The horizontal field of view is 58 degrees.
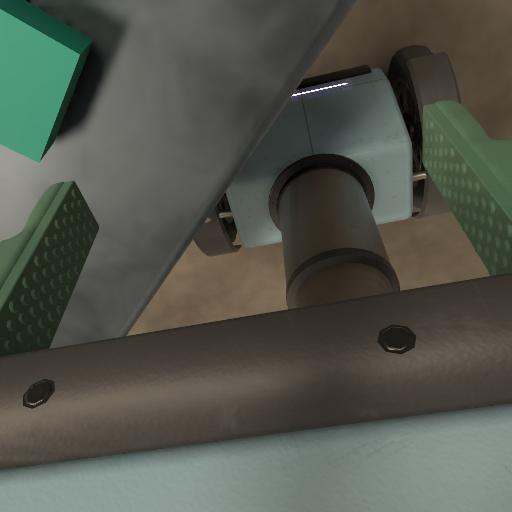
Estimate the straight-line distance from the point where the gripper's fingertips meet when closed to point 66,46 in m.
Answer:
0.11

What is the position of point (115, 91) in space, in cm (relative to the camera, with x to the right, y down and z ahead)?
(-6.9, -8.1, 22.8)

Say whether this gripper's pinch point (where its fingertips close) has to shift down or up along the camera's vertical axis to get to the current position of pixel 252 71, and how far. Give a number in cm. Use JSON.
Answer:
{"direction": "up", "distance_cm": 6.1}

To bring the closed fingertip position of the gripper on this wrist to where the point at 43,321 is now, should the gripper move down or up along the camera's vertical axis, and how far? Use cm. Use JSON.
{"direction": "down", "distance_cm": 4.5}

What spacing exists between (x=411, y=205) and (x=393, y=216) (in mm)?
39

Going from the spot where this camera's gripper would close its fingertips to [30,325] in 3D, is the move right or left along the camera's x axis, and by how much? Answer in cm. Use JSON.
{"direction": "left", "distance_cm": 5.3}

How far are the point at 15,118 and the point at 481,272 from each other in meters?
1.53

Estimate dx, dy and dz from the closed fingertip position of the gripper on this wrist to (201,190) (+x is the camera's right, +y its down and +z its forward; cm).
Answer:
(-2.8, -1.0, 11.4)

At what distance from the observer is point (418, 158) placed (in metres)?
0.97

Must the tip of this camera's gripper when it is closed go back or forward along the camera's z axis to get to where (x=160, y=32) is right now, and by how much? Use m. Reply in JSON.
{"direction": "forward", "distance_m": 0.061}

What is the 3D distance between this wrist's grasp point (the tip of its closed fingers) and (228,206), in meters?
0.98

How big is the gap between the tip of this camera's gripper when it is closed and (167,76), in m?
0.10

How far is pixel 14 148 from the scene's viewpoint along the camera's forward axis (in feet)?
0.73

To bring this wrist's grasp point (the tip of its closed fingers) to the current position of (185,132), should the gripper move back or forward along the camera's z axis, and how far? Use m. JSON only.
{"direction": "forward", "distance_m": 0.092}

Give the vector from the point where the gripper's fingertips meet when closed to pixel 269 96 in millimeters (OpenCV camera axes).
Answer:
(10, -52, 80)

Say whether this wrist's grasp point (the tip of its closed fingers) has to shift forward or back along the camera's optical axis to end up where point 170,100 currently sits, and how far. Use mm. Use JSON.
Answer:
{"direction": "forward", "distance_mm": 81}

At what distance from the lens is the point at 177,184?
0.858 ft

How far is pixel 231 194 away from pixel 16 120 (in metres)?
0.65

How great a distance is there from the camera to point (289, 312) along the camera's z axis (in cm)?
6.7

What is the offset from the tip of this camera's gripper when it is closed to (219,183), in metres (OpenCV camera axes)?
(-0.018, -0.014, 0.112)
